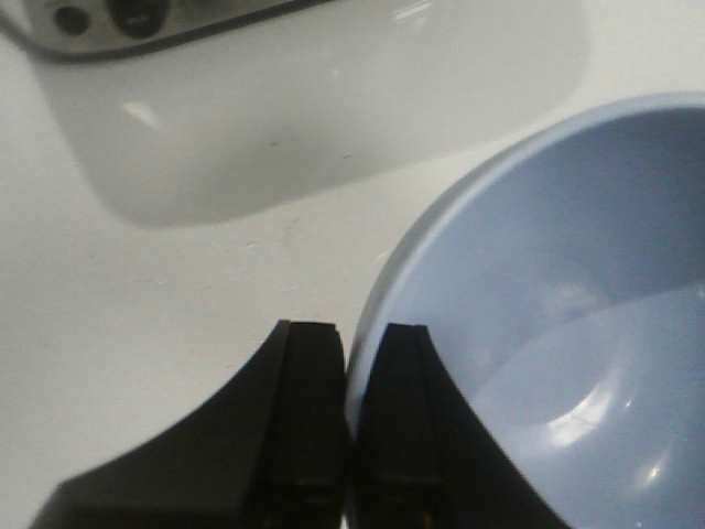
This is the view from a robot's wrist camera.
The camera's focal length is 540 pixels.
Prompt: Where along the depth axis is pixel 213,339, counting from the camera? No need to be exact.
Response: Looks like 0.28 m.

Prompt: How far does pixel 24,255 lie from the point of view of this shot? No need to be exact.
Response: About 0.28 m from the camera.

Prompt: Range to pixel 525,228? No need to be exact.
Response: It's roughly 0.14 m from the lens.

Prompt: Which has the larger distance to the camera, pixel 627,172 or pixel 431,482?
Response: Pixel 627,172, I'd say.

